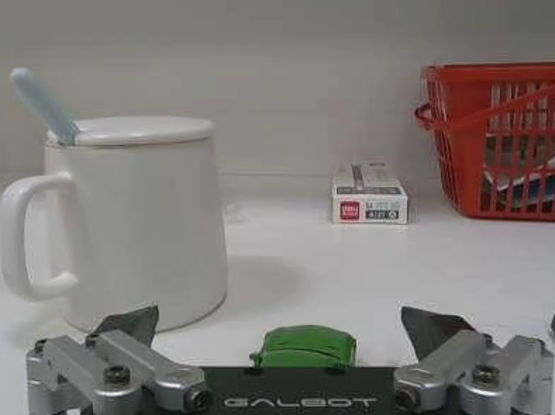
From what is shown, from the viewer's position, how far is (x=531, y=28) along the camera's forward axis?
1.813 feet

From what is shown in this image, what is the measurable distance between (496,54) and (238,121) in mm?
280

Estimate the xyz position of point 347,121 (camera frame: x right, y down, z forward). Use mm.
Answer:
(77, -95, 607)

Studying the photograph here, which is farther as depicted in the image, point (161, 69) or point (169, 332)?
point (161, 69)

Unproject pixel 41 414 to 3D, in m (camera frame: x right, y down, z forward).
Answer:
(-0.069, 0.061, 0.159)

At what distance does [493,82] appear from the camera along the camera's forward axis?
41.5cm

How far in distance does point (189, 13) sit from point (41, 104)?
0.406 m

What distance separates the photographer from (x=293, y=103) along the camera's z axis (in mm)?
610

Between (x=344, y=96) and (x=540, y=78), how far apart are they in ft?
0.753

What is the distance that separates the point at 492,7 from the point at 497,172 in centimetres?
21.2

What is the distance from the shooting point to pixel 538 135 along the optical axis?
1.381ft

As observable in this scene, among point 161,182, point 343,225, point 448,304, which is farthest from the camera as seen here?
point 343,225

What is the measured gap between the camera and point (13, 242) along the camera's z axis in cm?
23.3

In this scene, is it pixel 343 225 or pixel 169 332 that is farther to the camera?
pixel 343 225

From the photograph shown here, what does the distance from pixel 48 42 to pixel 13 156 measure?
154 mm

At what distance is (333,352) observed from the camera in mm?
218

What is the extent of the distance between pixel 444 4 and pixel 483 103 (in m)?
0.188

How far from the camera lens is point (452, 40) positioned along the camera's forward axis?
22.33 inches

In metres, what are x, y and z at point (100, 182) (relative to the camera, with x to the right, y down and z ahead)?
(-0.080, -0.012, 0.248)

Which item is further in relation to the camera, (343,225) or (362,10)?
(362,10)

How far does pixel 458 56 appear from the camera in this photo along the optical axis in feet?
1.877

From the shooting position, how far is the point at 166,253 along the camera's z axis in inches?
10.42

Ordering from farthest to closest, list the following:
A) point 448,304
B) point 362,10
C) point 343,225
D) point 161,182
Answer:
point 362,10
point 343,225
point 448,304
point 161,182
